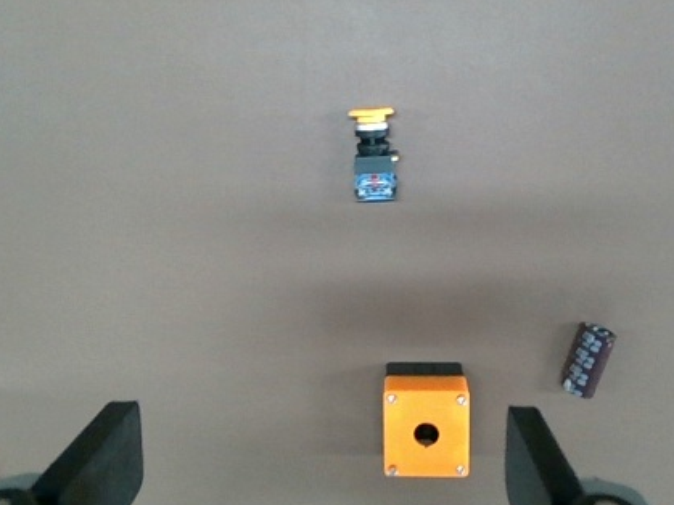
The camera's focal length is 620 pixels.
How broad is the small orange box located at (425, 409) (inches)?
2.8 in
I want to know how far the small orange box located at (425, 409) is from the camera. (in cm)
52.3 cm
